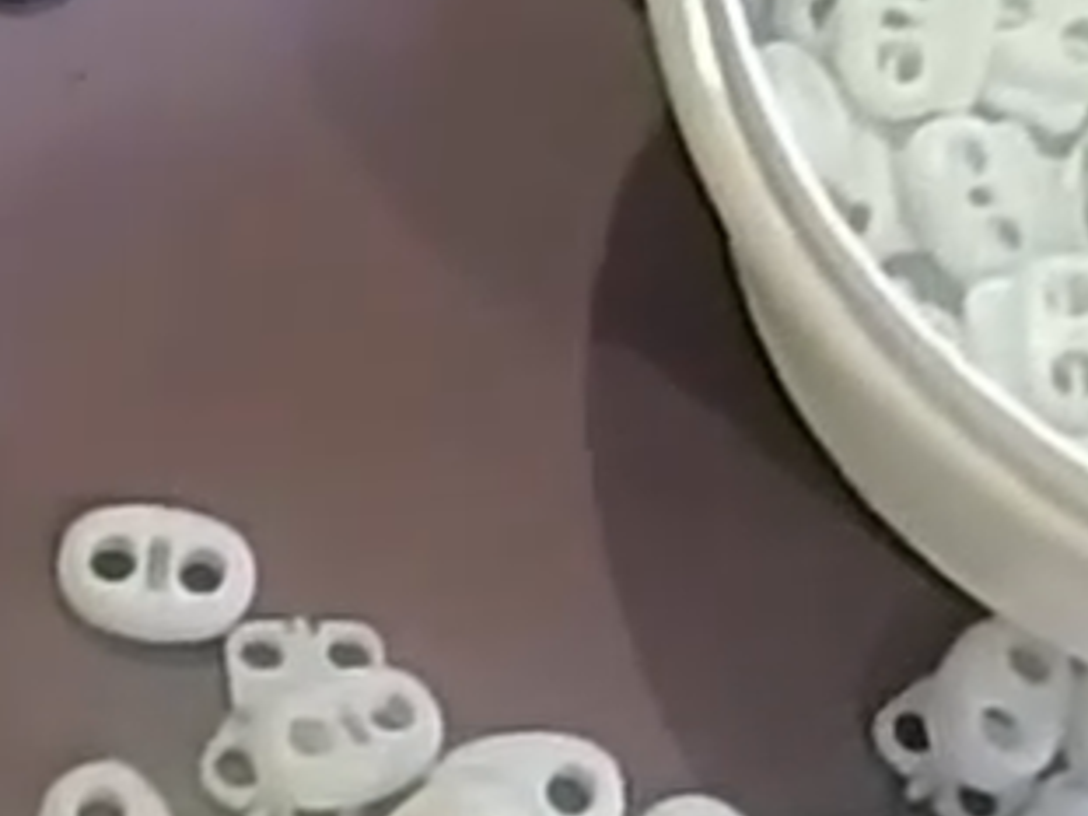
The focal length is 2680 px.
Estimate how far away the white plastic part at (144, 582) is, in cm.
30.8
